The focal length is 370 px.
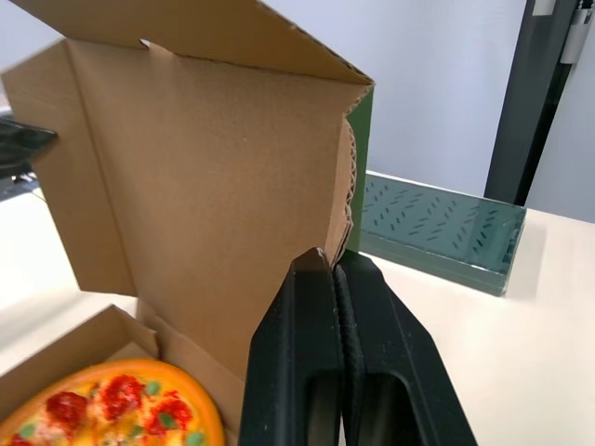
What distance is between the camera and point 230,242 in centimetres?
18.8

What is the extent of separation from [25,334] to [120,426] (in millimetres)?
215

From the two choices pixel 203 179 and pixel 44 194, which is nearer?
pixel 203 179

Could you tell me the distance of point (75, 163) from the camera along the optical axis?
0.254m

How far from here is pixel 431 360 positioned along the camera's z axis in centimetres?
6.2

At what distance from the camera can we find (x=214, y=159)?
170 millimetres

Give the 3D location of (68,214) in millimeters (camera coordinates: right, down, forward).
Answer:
(-172, -7, 268)

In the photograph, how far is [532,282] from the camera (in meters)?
0.406

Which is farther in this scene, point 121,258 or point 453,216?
point 453,216

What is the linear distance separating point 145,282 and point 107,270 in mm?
33

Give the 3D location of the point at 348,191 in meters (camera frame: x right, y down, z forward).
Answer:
(0.012, -0.008, 0.091)

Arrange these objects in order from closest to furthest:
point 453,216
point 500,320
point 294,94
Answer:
point 294,94 < point 500,320 < point 453,216

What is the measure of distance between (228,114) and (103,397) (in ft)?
0.760

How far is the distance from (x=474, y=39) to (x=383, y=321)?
73.0cm

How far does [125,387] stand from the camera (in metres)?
0.264

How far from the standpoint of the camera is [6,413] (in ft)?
0.844

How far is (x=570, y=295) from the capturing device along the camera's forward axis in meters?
0.386

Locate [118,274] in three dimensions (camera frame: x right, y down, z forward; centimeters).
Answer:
(-15.1, 4.2, 30.0)

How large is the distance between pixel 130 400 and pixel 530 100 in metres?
0.710

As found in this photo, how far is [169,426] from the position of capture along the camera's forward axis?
24.2 centimetres

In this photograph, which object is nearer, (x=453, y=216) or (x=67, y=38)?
(x=67, y=38)

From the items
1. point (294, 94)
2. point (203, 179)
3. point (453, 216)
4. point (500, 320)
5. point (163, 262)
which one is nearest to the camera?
point (294, 94)

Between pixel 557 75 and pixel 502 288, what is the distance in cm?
44.2
